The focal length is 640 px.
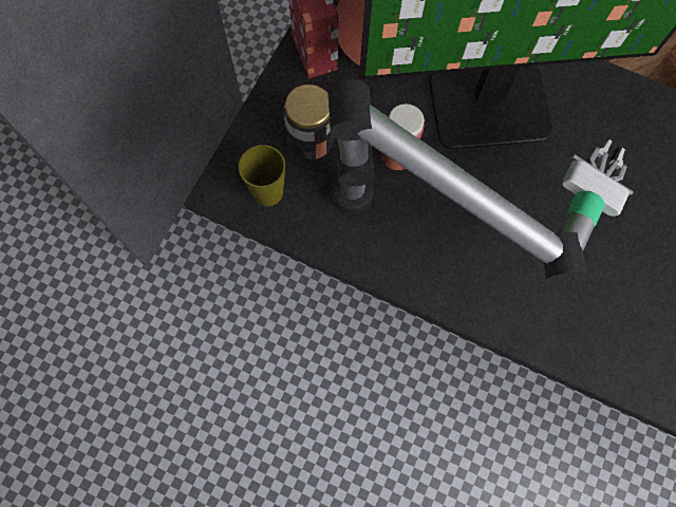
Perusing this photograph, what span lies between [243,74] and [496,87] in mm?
1317

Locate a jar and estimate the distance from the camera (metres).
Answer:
(307, 121), 1.085 metres

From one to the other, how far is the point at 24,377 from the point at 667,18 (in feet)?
6.285

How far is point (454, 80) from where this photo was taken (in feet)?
4.125

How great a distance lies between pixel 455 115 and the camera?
1234mm

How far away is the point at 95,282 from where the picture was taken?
206.6cm

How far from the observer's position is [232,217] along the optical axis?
1.176 metres

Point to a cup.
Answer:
(263, 172)

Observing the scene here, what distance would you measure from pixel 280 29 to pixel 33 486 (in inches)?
67.67

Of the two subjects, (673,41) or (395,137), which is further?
(673,41)

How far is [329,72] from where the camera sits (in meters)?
1.269

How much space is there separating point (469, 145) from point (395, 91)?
0.596ft

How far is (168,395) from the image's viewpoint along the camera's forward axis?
1963mm

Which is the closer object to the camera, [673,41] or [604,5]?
[604,5]

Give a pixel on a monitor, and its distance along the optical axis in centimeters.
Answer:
(502, 53), 107.5 centimeters

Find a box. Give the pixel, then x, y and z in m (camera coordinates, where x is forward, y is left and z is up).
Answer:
[316, 34], at (1.142, 0.038, 0.389)

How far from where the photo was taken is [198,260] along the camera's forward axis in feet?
6.866

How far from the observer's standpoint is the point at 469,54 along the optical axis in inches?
42.07

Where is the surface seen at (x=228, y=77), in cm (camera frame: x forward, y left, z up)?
(204.0, 34.6, 55.7)

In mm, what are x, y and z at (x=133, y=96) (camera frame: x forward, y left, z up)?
(1552, 493, 378)

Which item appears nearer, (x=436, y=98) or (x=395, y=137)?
(x=395, y=137)
